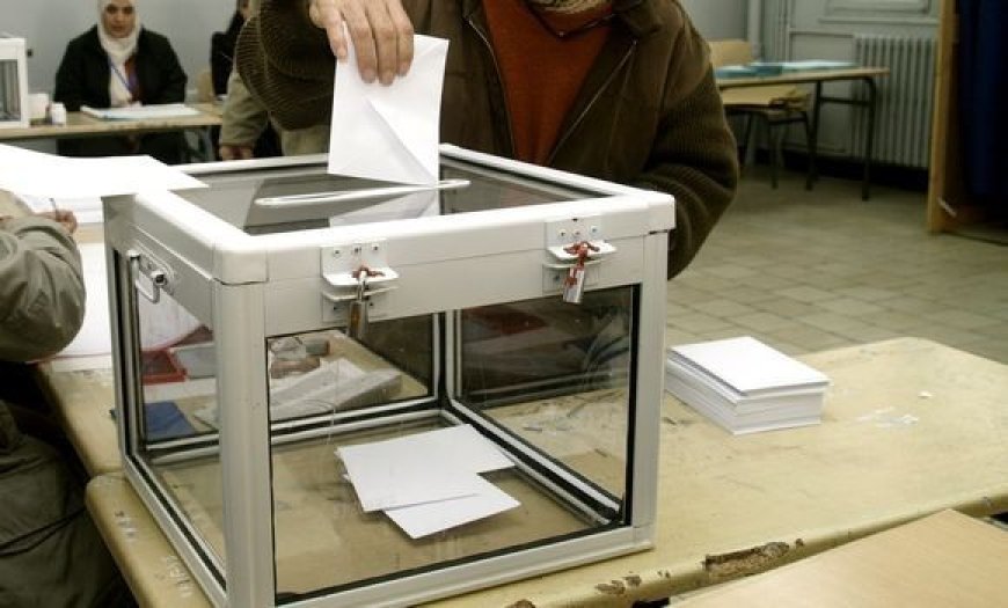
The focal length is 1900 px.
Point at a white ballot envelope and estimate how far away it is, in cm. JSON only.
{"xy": [389, 119], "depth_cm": 180.7}
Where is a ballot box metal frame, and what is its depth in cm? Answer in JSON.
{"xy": [299, 265], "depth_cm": 156.9}
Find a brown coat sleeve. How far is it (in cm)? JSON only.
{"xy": [692, 151], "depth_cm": 229.0}
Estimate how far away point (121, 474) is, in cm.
197.0
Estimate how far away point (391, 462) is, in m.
1.879
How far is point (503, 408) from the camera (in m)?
1.999
